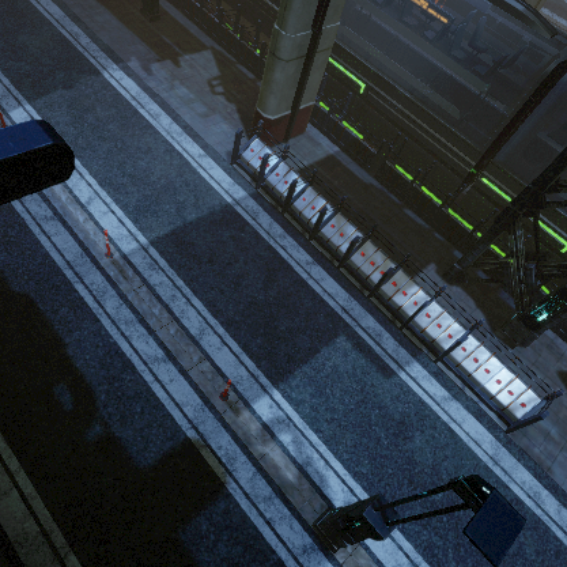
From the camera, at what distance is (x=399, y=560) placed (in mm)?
8540

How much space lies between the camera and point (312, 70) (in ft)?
44.2

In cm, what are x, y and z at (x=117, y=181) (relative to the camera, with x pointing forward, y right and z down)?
(1241, -480, -290)

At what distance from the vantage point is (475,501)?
471 centimetres

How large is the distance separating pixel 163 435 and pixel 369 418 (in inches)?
185

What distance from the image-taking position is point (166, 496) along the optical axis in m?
8.12

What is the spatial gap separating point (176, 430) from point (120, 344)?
7.76 feet

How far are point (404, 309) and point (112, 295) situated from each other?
7551 mm

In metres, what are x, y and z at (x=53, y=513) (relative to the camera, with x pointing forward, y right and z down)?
(7.49, -4.23, 4.22)

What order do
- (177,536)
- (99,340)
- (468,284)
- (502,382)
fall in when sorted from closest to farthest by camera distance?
(177,536), (99,340), (502,382), (468,284)

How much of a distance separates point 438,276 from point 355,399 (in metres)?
5.09

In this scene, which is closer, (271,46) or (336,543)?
(336,543)

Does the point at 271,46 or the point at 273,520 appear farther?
the point at 271,46

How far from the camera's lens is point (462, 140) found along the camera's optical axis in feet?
46.1

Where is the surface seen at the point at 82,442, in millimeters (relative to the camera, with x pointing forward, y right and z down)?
(8285, -4039, 3191)

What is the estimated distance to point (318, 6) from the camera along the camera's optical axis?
11943mm

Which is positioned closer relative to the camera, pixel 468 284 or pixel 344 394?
pixel 344 394

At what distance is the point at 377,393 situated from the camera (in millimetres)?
10576

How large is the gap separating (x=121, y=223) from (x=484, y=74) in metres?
11.2

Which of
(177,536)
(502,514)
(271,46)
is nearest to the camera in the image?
(502,514)

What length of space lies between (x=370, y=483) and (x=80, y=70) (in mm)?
15539

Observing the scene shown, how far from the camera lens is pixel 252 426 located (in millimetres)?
9318

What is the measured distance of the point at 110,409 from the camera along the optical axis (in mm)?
8781
